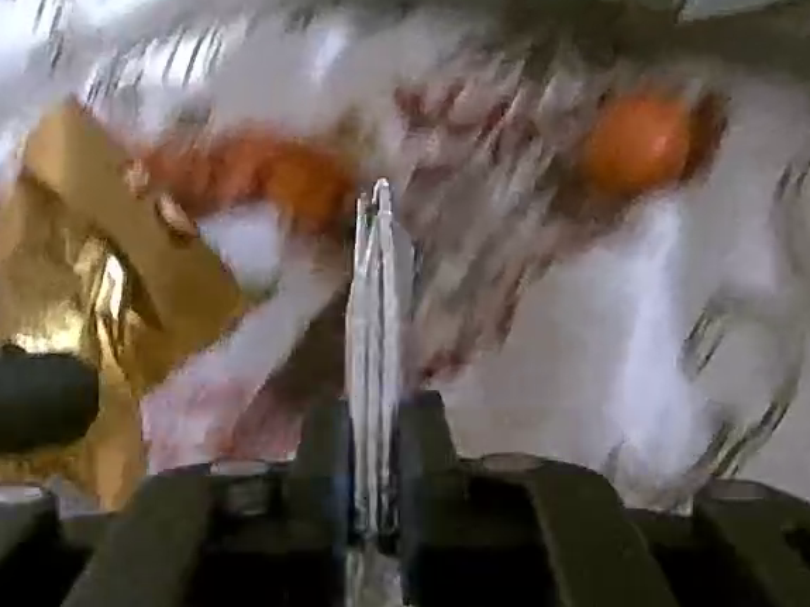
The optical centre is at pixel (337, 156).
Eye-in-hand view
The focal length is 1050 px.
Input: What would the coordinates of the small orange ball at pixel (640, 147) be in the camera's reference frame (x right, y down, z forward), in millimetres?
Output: (81, -5, 305)
